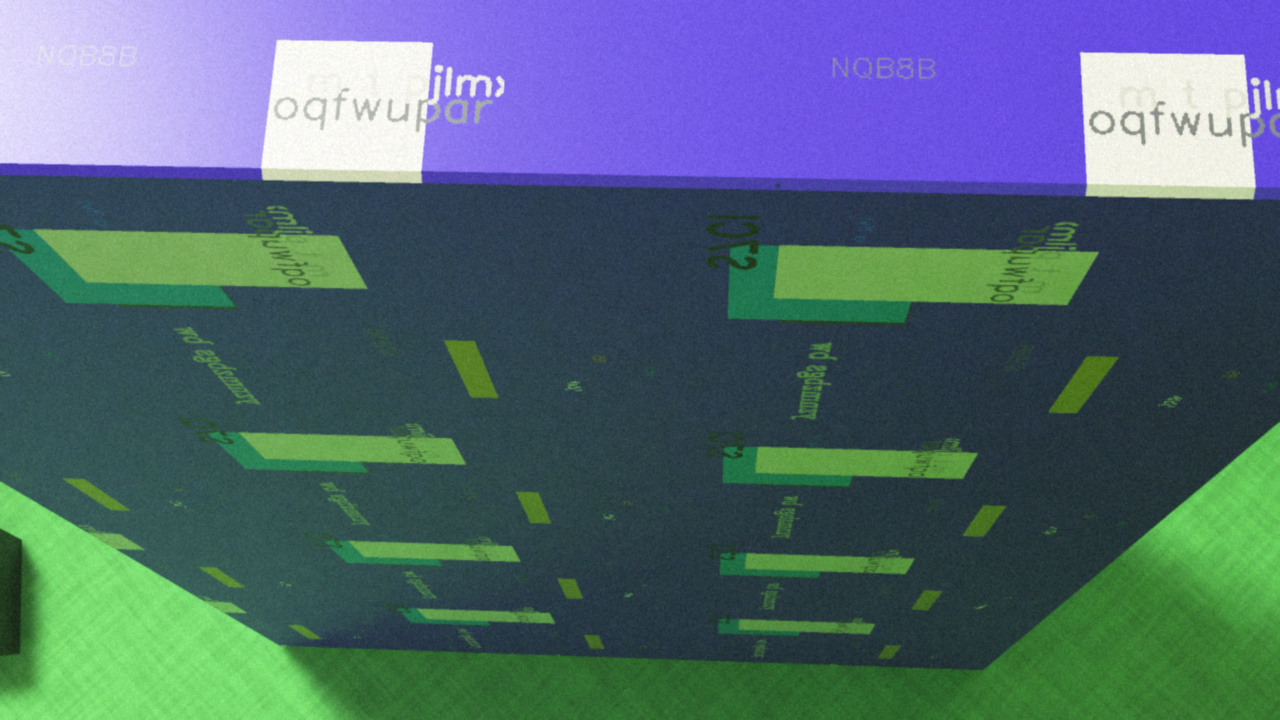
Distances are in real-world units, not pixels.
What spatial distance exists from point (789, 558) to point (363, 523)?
0.077 metres

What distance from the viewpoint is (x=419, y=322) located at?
0.180m

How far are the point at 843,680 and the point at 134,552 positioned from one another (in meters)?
0.193

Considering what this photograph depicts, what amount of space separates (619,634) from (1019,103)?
10.43 inches

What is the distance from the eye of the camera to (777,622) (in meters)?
0.364

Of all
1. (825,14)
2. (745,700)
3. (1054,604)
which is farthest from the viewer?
(745,700)

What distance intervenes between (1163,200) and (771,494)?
116 mm

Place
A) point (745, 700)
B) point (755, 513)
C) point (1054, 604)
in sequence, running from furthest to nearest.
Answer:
point (745, 700) > point (1054, 604) > point (755, 513)

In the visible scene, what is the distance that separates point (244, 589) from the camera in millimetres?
351

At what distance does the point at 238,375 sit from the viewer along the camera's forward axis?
7.96 inches

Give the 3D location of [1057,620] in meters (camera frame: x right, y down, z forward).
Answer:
(0.110, 0.069, 0.428)

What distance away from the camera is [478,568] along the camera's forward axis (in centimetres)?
31.7

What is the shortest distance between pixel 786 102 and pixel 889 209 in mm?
13

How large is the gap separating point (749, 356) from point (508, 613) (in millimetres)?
194

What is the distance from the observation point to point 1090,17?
0.480 ft

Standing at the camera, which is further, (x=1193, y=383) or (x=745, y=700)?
(x=745, y=700)

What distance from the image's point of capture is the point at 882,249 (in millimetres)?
155

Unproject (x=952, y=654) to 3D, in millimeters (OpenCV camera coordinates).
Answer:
(77, 73, 399)

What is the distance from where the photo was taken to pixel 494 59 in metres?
0.147

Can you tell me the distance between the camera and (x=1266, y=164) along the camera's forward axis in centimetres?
14.1

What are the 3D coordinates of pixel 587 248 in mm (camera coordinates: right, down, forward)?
(-5, -11, 158)

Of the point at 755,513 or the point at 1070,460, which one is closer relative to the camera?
the point at 1070,460
